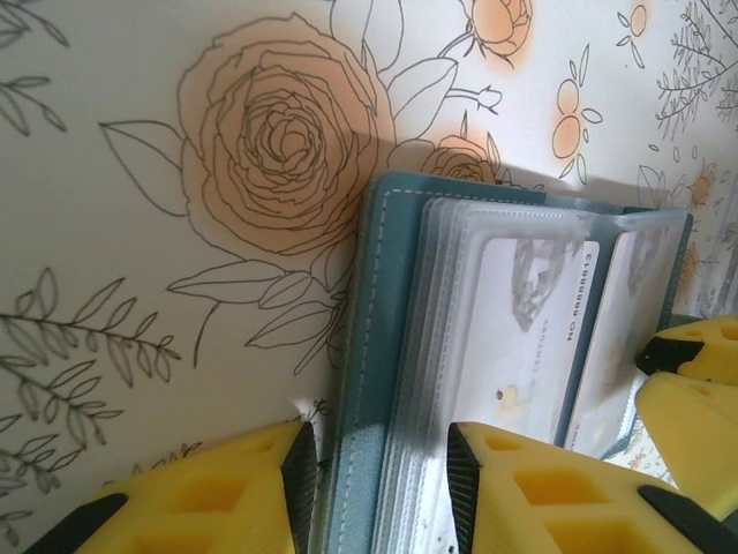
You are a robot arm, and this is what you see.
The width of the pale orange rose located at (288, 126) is 36 mm.
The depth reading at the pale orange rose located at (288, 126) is 75 mm.
